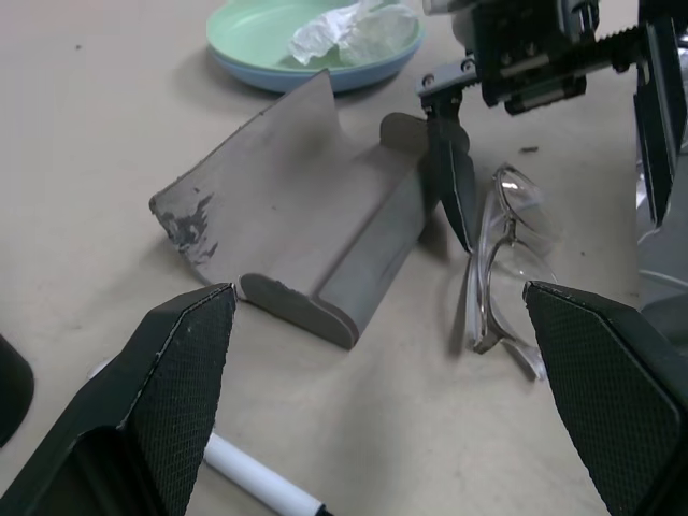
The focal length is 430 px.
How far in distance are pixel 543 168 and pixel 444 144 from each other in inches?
3.89

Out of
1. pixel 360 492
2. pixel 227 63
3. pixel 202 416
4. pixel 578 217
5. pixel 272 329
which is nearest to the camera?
pixel 202 416

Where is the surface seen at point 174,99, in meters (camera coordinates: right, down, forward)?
(-0.140, -0.135, 0.352)

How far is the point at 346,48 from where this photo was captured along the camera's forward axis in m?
0.352

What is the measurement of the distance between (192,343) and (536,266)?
7.18 inches

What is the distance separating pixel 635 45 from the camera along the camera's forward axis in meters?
0.162

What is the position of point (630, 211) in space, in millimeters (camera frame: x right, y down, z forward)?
(163, -29, 239)

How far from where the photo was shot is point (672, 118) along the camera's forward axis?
150 mm

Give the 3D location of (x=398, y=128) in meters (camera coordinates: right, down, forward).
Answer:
(0.036, -0.087, 0.277)

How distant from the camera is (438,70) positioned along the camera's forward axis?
20.7 cm

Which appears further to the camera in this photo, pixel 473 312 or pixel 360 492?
pixel 473 312

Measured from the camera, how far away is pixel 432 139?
21.3 centimetres

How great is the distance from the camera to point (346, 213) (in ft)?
0.801

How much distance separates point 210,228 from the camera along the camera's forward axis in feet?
0.695

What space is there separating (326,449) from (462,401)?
5.7 centimetres

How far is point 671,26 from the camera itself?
0.500ft

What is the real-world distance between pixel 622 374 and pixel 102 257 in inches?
9.65

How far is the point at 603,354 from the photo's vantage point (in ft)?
0.235

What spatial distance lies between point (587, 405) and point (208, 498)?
13.1cm

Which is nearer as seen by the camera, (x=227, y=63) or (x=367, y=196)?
(x=367, y=196)

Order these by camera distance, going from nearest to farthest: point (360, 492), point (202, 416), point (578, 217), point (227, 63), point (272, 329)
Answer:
point (202, 416), point (360, 492), point (272, 329), point (578, 217), point (227, 63)

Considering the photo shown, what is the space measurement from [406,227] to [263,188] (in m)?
0.094

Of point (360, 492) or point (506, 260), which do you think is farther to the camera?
point (506, 260)
